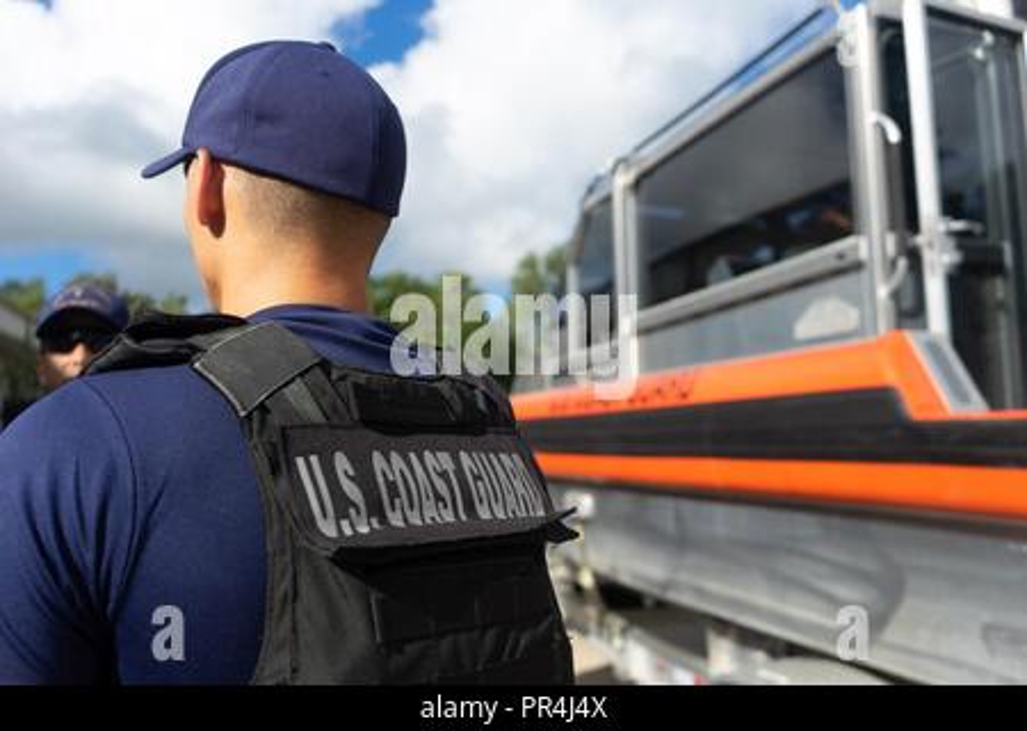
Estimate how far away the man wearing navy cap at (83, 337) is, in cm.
273.0
